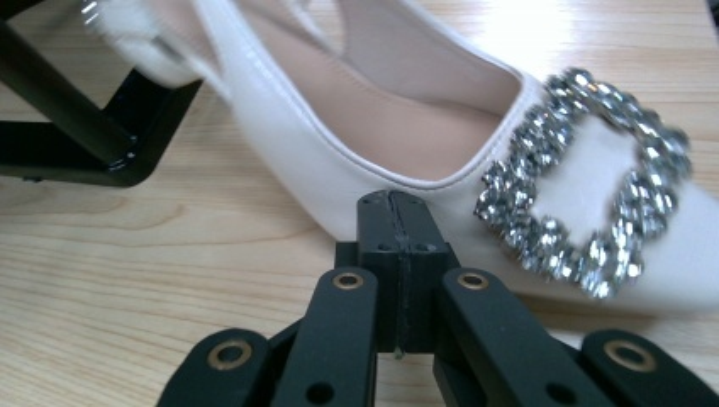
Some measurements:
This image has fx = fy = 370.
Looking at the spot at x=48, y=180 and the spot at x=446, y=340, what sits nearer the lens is the spot at x=446, y=340.
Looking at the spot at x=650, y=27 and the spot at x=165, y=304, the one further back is the spot at x=650, y=27.
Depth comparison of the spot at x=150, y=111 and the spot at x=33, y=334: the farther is the spot at x=150, y=111.
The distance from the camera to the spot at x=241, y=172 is 17 cm.
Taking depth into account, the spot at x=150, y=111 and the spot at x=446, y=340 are 18 cm apart.
